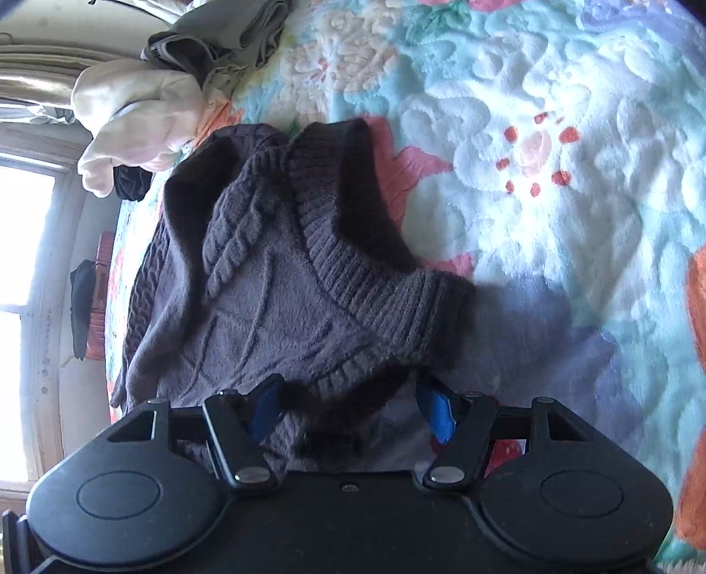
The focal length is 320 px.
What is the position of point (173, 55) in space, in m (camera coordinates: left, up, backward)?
(0.224, 0.320, -0.283)

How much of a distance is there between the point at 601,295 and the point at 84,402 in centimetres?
145.7

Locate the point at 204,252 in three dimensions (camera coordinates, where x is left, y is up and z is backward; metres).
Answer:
(0.128, 0.048, -0.270)

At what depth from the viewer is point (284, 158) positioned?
193 millimetres

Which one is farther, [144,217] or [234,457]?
[144,217]

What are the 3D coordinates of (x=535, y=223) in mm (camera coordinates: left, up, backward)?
(-81, 36, -125)

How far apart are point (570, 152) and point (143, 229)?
0.714 m

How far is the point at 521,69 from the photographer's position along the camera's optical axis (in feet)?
0.416

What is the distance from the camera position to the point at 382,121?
7.39 inches

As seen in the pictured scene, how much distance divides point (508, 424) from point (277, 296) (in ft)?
0.594

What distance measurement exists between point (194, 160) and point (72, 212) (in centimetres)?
135.2

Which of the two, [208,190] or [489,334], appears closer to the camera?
[489,334]

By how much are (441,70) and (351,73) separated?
0.265ft

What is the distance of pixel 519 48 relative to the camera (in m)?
0.127

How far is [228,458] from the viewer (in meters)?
0.060

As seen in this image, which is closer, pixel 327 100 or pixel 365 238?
pixel 365 238

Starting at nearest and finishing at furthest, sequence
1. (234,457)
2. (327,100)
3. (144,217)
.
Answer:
(234,457), (327,100), (144,217)

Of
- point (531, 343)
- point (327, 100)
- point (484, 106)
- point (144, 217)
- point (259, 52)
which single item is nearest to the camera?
point (531, 343)

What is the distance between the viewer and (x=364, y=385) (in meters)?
0.125

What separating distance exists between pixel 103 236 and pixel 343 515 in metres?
1.262

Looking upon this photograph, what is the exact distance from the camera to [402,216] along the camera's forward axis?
0.179 metres

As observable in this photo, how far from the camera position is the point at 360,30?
213 millimetres

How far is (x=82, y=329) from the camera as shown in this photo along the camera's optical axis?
796 mm
